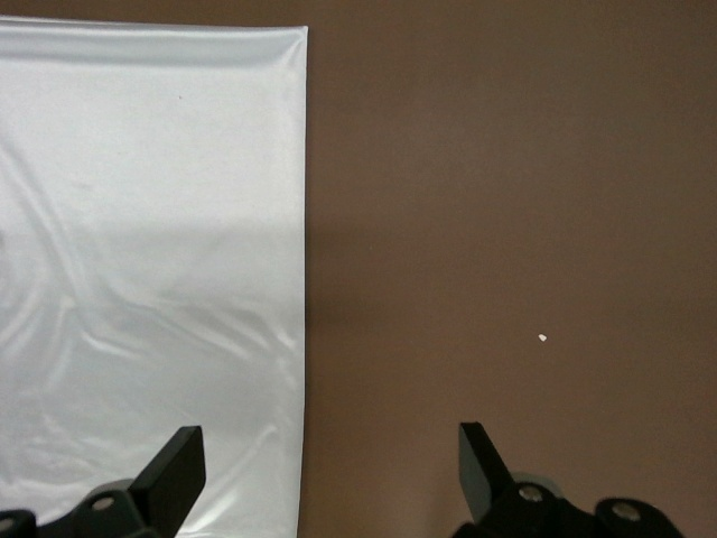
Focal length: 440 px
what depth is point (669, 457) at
Approximately 0.572 meters.
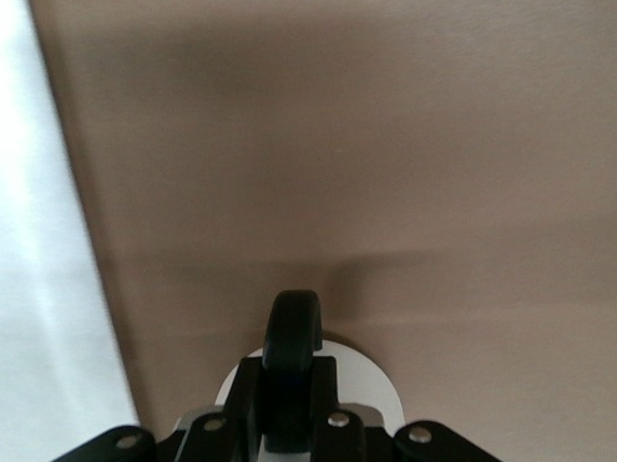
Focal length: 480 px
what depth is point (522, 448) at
Approximately 0.236 meters.
